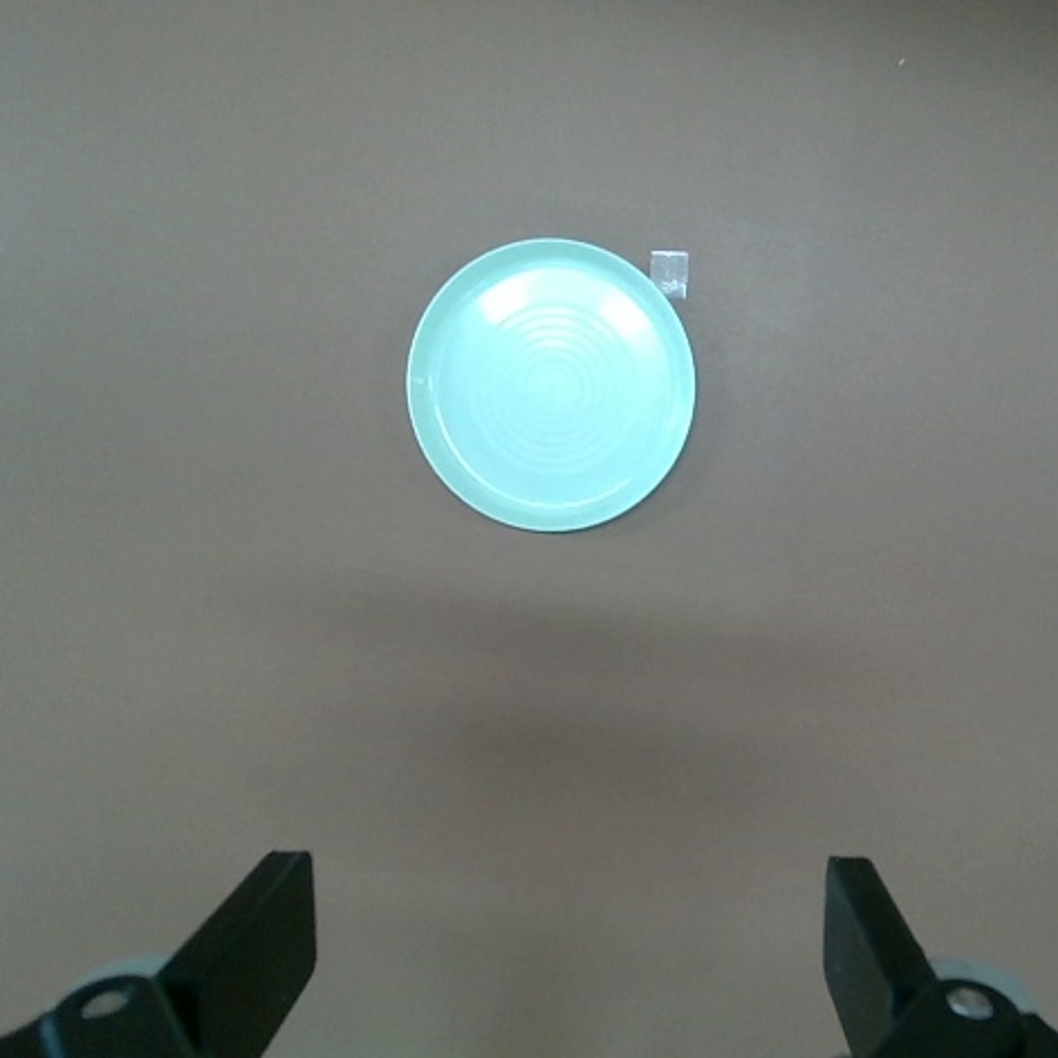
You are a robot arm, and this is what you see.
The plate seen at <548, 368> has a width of 18cm.
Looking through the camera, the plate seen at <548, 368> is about 56cm away.
